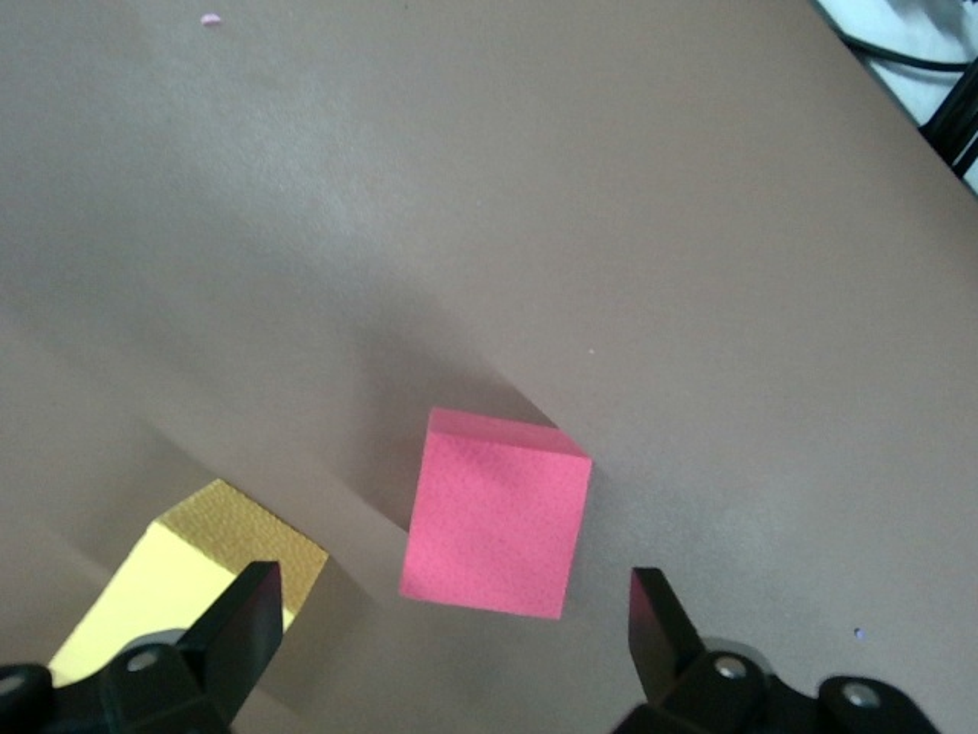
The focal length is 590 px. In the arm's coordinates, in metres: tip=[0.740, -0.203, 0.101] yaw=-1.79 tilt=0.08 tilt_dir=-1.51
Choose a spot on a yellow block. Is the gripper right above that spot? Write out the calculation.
Yellow block: at (199, 543)
Going straight down, the gripper lands at: (454, 541)
Gap right in the image ≈ -0.091 m
Gap up in the image ≈ 0.001 m
Image right, in the arm's axes = (cos(yaw), sin(yaw)) = (cos(-1.79), sin(-1.79)) = (-0.217, -0.976)
Image up, in the arm's axes = (-sin(yaw), cos(yaw)) = (0.976, -0.217)
Move = gap right × image right + gap up × image up = -0.091 × (-0.217, -0.976) + 0.001 × (0.976, -0.217) = (0.021, 0.089) m
New position = tip + move = (0.740, -0.203) + (0.021, 0.089) = (0.761, -0.114) m
Length of the move = √(0.021² + 0.089²) = 0.091 m
Lined up (within 0.02 m)? 0.091 ≥ 0.02, so no
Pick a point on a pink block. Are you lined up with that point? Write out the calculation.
Pink block: at (497, 516)
Going straight down, the gripper lands at: (454, 541)
Gap right in the image ≈ 0.016 m
Gap up in the image ≈ 0.009 m
Image right, in the arm's axes = (cos(yaw), sin(yaw)) = (cos(-1.79), sin(-1.79)) = (-0.217, -0.976)
Image up, in the arm's axes = (-sin(yaw), cos(yaw)) = (0.976, -0.217)
Move = gap right × image right + gap up × image up = 0.016 × (-0.217, -0.976) + 0.009 × (0.976, -0.217) = (0.005, -0.018) m
New position = tip + move = (0.740, -0.203) + (0.005, -0.018) = (0.745, -0.221) m
Length of the move = √(0.005² + (-0.018)²) = 0.019 m
Lined up (within 0.02 m)? 0.019 < 0.02, so yes
